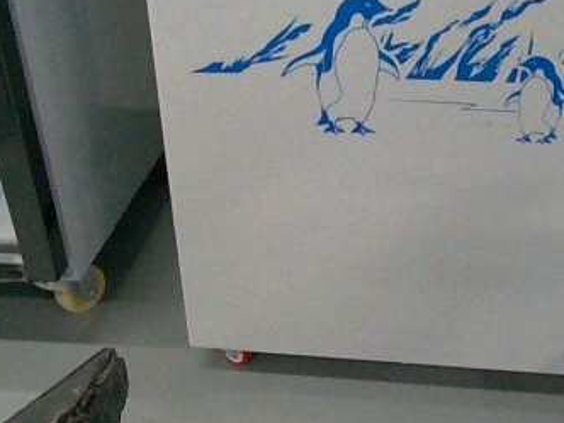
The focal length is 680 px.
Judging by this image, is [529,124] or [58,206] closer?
[529,124]

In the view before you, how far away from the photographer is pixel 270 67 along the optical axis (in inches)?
23.68

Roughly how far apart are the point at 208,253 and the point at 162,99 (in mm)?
168

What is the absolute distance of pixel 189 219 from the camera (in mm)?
697

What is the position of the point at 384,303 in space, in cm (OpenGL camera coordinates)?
(10.8, -9.6, -70.0)

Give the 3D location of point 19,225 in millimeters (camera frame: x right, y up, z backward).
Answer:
(-277, -15, -740)

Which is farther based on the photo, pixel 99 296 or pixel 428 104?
pixel 99 296

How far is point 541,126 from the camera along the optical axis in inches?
22.96

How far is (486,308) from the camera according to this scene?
683mm

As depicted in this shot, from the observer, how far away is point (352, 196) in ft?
2.121

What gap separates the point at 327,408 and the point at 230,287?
18.2 centimetres

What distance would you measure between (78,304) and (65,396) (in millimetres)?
813

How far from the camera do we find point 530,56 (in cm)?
55.7

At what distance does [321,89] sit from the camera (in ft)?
1.974

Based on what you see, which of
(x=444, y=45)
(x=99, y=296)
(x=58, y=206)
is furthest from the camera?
(x=99, y=296)

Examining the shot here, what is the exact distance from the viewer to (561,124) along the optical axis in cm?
57.9

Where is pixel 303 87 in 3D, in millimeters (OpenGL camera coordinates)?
(20, 108, -601)

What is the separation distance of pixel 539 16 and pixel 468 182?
0.520ft

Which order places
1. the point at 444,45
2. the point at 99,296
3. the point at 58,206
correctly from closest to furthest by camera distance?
the point at 444,45 < the point at 58,206 < the point at 99,296

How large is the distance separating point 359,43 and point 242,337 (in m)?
0.354

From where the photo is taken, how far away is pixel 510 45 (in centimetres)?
55.5

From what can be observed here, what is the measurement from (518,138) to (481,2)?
0.125m
